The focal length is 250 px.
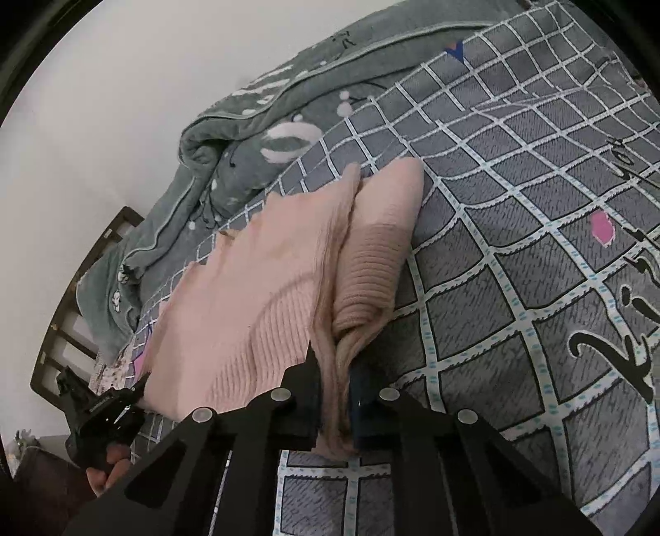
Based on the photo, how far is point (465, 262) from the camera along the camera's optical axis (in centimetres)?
11.4

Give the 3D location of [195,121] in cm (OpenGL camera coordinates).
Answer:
(-25.1, 28.7, -34.0)

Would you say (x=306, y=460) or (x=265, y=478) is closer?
(x=265, y=478)

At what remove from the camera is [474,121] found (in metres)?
0.170

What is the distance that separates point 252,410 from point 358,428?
34mm

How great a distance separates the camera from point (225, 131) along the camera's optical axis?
0.349 meters

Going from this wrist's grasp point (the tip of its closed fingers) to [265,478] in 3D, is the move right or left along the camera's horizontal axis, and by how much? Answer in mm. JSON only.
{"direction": "left", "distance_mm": 18}

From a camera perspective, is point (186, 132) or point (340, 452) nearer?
point (340, 452)

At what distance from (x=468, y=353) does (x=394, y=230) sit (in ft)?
0.247

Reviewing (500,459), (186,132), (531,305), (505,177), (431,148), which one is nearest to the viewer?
(500,459)

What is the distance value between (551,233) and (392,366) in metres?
0.102

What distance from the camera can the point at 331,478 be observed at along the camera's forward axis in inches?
3.51

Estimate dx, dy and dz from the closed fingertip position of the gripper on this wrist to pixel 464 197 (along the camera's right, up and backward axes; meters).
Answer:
(0.079, 0.088, -0.008)

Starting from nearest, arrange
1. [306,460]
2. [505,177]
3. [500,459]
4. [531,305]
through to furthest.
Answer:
1. [500,459]
2. [531,305]
3. [306,460]
4. [505,177]

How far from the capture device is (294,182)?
30.9 cm

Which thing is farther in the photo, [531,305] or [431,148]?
[431,148]

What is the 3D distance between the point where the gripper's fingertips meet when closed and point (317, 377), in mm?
37

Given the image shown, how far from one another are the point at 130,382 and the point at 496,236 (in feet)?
2.073

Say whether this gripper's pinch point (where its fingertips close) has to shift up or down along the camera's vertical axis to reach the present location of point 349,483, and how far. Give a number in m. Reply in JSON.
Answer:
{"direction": "down", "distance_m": 0.050}

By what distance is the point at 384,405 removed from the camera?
2.89 inches

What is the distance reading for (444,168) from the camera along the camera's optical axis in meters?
0.164

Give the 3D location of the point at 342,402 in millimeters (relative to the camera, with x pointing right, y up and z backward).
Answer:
(3, -48, -92)

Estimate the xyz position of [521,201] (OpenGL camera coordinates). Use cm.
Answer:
(10.5, 4.5, -11.0)

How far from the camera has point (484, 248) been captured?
4.32 inches

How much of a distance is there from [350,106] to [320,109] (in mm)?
44

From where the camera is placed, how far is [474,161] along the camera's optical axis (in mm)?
151

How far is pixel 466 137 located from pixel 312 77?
248mm
